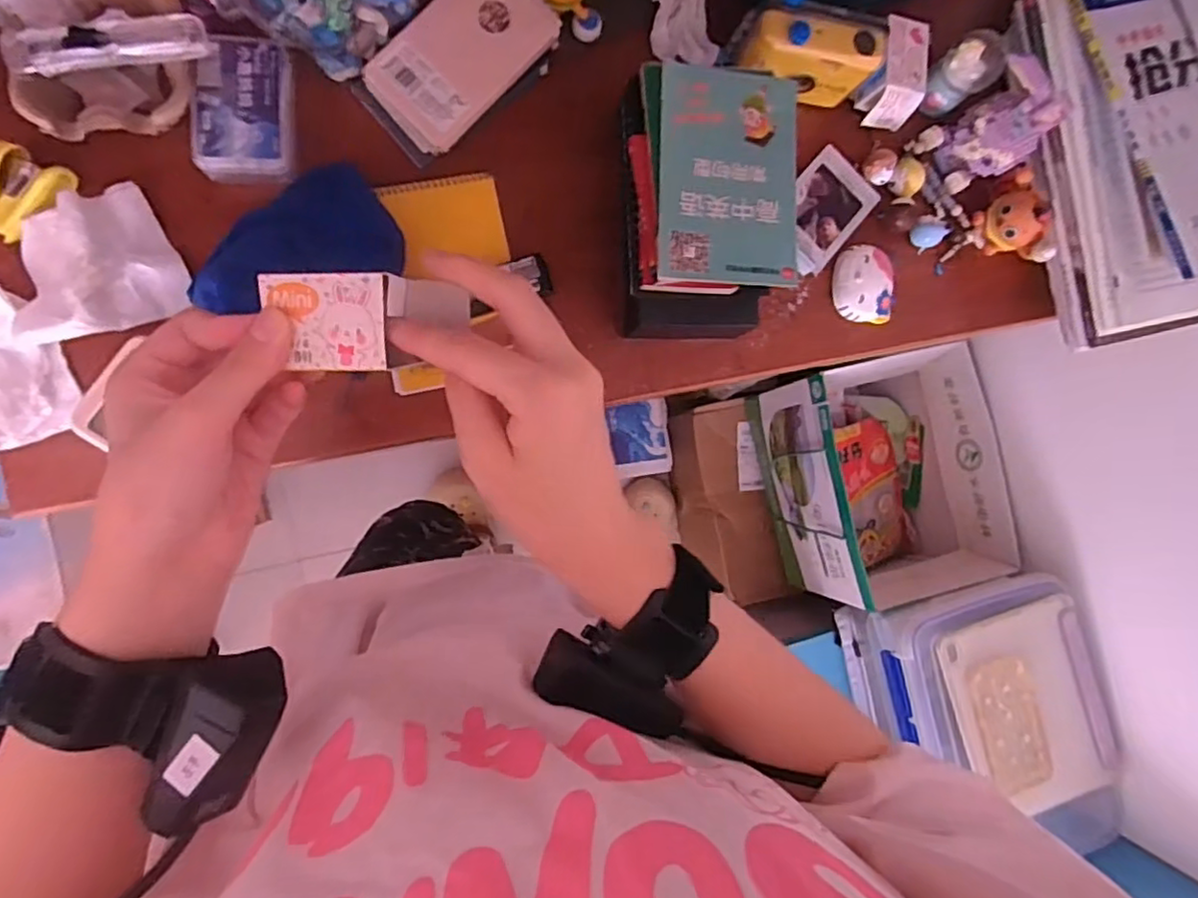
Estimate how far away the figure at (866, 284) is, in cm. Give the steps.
Edge pixels: (862, 244), (862, 323)
True span ~ 6.8 cm
Apparent span = 323 - 244 = 79 px
Focal length ~ 640 px
Distance = focal length * true span / apparent span = 640 * 6.8 / 79 = 55.1 cm
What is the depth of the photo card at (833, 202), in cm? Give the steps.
Edge pixels: (870, 185), (797, 272)
True span ~ 9.5 cm
Apparent span = sqrt((870 - 797)**2 + (272 - 185)**2) = 114 px
Distance = focal length * true span / apparent span = 640 * 9.5 / 114 = 53.3 cm
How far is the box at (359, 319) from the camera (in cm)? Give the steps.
Edge pixels: (261, 305), (471, 305)
True span ~ 8.5 cm
Apparent span = 471 - 261 = 210 px
Distance = focal length * true span / apparent span = 640 * 8.5 / 210 = 25.9 cm
